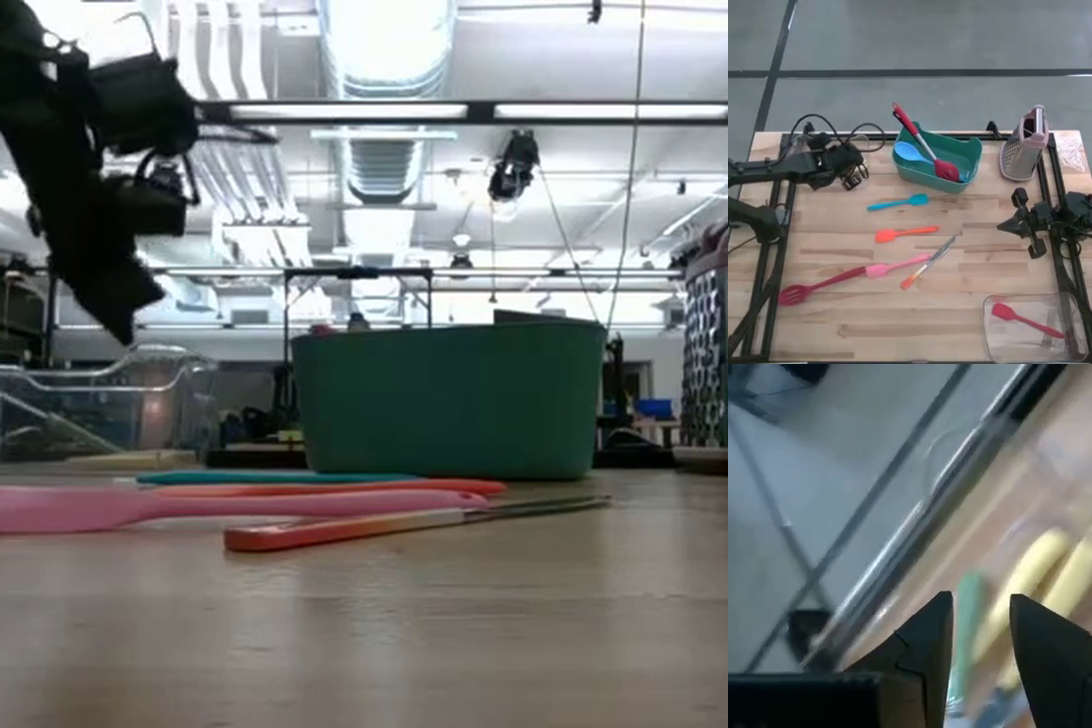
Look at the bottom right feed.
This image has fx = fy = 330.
**Question:** How big a vertical shift, in the end effector's frame, aims the gripper at the green handle near (968, 618)? Measure in centimetres.
**Answer:** 7.9 cm down

**Question:** How far in front of the tool tip does the green handle near (968, 618) sit along the approach axis, ignoring sideways offset? Measure in centimetres.
**Answer:** around 12.0 cm

